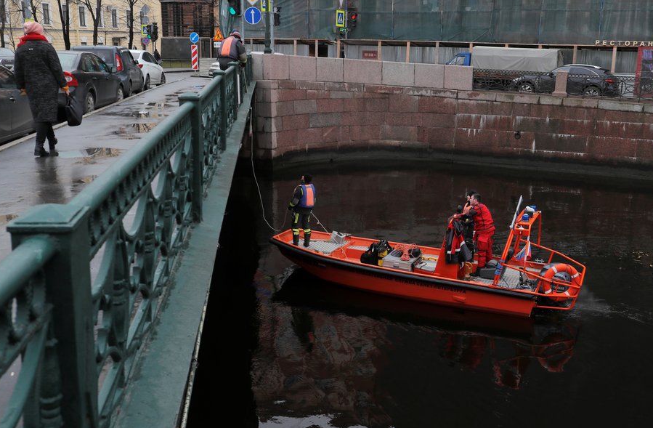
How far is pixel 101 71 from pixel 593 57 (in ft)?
73.2

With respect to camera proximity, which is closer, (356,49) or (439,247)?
(439,247)

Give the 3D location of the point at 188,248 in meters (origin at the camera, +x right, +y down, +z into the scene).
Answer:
(-0.99, 0.24, 4.95)

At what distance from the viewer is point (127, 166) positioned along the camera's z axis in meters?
2.65

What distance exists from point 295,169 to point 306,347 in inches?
485

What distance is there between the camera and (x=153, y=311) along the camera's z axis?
3.53 metres

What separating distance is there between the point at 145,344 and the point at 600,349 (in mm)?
8581

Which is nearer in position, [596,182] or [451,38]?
[596,182]

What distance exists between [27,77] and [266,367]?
4785 mm

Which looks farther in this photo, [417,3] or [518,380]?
[417,3]

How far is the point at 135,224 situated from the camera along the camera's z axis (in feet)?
9.92

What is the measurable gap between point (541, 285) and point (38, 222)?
10532mm

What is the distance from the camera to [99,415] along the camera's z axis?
2408 mm

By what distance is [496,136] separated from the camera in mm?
23246

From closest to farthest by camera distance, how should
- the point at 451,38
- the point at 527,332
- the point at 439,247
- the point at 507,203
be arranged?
the point at 527,332 < the point at 439,247 < the point at 507,203 < the point at 451,38

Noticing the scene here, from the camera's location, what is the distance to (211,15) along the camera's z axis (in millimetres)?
48456

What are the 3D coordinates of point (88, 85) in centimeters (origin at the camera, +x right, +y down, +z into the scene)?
(-478, -258, 1386)

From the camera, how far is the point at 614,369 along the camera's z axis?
9.65 metres

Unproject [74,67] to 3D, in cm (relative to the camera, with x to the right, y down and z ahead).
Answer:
(-506, -295, 1389)

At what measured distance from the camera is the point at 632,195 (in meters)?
20.3

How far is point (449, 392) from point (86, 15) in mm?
60446

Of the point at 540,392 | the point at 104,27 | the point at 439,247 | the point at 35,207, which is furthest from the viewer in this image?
the point at 104,27

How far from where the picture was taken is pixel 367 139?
23.8m
